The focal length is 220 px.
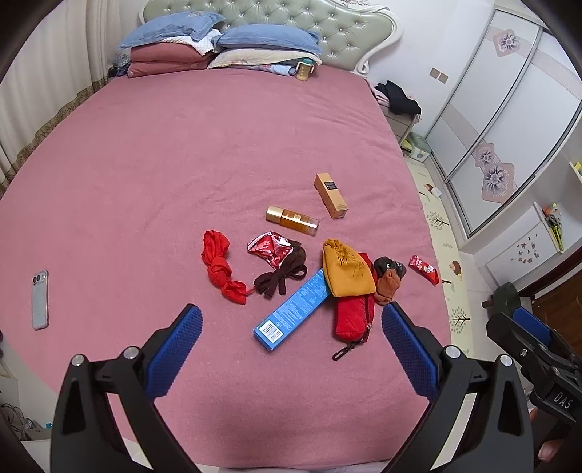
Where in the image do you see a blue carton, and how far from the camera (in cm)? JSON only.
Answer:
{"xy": [295, 309], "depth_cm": 35.4}

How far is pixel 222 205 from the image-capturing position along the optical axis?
48.8 centimetres

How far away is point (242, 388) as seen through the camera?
12.11 inches

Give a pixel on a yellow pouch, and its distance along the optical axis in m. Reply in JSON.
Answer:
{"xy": [347, 271], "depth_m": 0.389}

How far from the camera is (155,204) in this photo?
1.487 ft

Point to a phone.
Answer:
(39, 300)

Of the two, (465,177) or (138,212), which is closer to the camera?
(138,212)

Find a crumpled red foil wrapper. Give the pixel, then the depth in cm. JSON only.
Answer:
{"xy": [271, 249], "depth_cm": 42.8}

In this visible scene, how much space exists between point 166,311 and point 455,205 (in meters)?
1.909

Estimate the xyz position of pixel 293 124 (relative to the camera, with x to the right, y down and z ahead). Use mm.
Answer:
(6, -423, 721)

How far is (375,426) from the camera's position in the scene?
29.3 cm

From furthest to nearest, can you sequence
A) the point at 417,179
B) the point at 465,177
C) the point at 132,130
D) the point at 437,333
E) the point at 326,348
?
the point at 417,179 > the point at 465,177 > the point at 132,130 > the point at 437,333 > the point at 326,348

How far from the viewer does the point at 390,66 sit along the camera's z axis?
50.21 inches

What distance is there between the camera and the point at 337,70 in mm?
1258

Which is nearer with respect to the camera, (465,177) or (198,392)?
(198,392)

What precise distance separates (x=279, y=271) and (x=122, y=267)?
0.328m

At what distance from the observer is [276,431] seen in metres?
0.274

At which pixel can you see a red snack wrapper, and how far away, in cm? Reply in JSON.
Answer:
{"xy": [424, 268], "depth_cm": 48.7}

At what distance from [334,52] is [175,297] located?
1.777 m

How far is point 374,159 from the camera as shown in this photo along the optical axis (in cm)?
71.1

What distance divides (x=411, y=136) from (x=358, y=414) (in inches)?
87.53

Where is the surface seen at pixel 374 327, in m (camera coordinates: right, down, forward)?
(0.166, 0.170, 0.406)

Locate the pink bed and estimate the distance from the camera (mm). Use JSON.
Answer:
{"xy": [182, 164], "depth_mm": 531}
